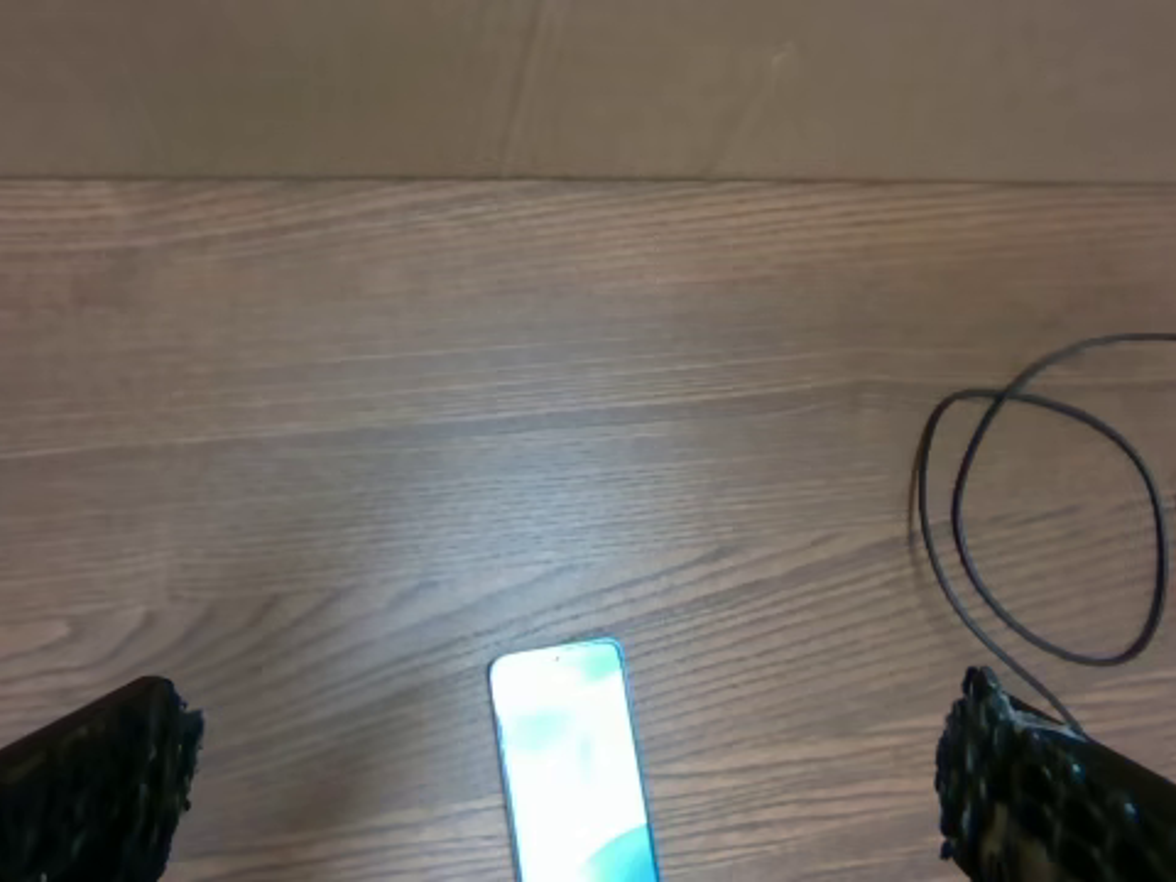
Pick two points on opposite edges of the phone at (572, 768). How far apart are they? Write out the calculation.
Real size ≈ 7.4 cm
Edges: (504, 780), (637, 758)
Apparent size = sqrt((637 - 504)^2 + (780 - 758)^2) = 135 px
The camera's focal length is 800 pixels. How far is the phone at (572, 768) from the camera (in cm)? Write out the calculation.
Depth = focal length * real size / apparent size = 800 * 7.4 / 135 = 43.9 cm
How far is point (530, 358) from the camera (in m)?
0.500
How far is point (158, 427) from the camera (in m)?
0.440
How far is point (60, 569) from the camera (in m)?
0.412
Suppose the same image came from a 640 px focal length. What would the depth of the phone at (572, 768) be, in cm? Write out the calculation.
Depth = focal length * real size / apparent size = 640 * 7.4 / 135 = 35.1 cm
